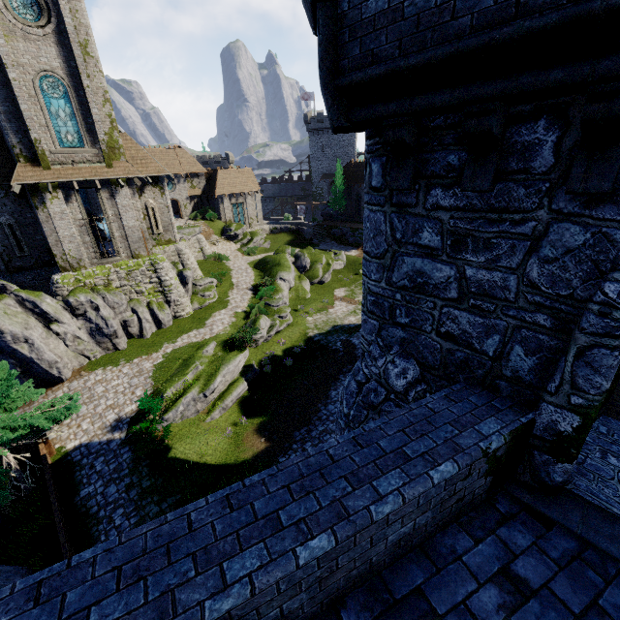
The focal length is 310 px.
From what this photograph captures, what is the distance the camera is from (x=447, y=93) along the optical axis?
323 centimetres

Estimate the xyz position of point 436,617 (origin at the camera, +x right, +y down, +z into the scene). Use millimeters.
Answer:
(1226, 2982, 3006)

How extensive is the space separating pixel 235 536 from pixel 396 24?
5344 mm

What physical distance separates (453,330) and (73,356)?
23.4m

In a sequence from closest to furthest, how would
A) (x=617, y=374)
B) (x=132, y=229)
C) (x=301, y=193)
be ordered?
(x=617, y=374), (x=132, y=229), (x=301, y=193)

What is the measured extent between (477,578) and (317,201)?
236 ft

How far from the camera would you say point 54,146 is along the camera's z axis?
18797mm

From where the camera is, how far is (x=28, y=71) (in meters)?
17.3

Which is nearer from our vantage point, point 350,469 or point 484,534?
point 350,469

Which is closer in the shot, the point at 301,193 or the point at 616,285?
the point at 616,285

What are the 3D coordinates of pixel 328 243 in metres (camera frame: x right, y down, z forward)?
(2.89, -10.15, 47.44)

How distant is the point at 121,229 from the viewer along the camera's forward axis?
73.4ft

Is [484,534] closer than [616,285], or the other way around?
[616,285]

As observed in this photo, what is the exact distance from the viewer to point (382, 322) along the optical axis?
17.9 ft

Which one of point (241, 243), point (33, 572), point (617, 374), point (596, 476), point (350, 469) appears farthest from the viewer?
point (241, 243)

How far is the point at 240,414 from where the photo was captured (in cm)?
1845

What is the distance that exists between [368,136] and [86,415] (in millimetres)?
19692

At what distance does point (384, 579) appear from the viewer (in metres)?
3.29

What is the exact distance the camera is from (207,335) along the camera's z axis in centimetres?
2314

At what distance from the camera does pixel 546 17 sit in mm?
2438

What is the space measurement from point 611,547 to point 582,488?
0.69m

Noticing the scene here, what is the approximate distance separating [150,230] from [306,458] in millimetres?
27905

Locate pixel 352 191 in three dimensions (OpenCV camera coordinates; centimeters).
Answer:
(714, -2011, 5253)
